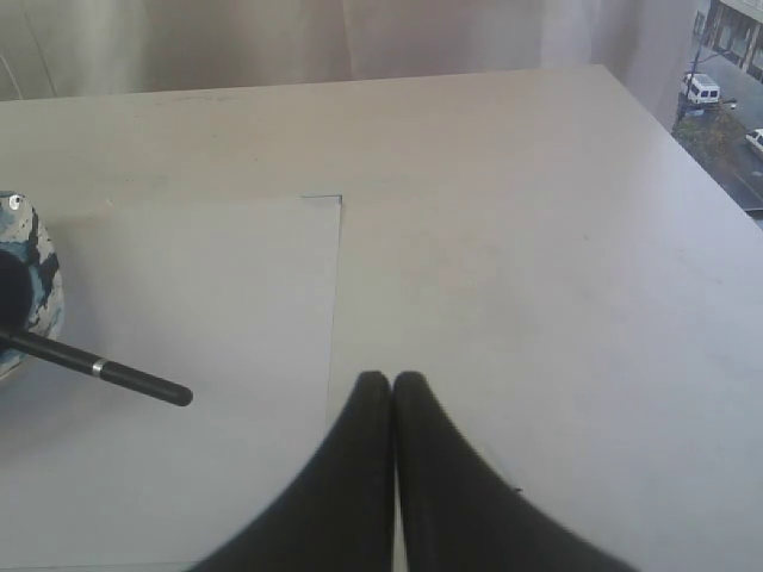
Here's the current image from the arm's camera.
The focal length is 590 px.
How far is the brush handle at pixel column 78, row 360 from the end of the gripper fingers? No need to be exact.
9 in
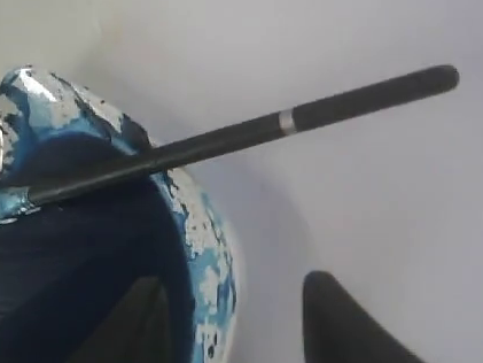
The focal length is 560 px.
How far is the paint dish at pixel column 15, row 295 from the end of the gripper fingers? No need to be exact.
10 in
